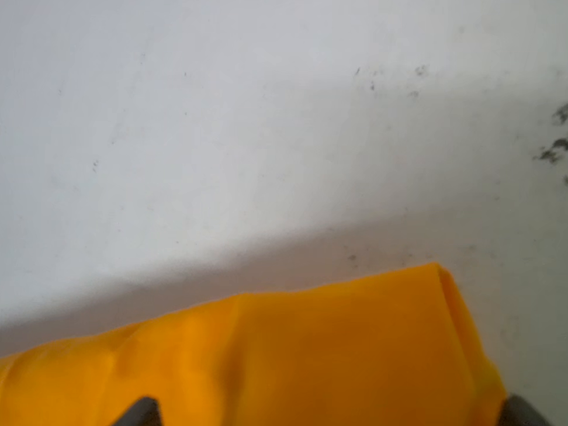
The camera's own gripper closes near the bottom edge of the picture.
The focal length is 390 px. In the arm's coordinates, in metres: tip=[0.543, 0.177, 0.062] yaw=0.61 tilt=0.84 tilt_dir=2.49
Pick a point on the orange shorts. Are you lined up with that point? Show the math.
Orange shorts: at (256, 374)
Going straight down, the gripper lands at: (331, 411)
Error right in the image ~ -0.023 m
Error up in the image ~ 0.007 m
Image right, in the arm's axes = (cos(yaw), sin(yaw)) = (cos(0.61), sin(0.61)) = (0.820, 0.573)
Image up, in the arm's axes = (-sin(yaw), cos(yaw)) = (-0.573, 0.820)
Move = error right * image right + error up * image up = -0.023 * (0.820, 0.573) + 0.007 * (-0.573, 0.820) = (-0.023, -0.007) m
New position = tip + move = (0.543, 0.177) + (-0.023, -0.007) = (0.520, 0.170) m
Length of the move = sqrt((-0.023)**2 + (-0.007)**2) = 0.024 m
Lined up (within 0.02 m)? 0.024 >= 0.02, so no
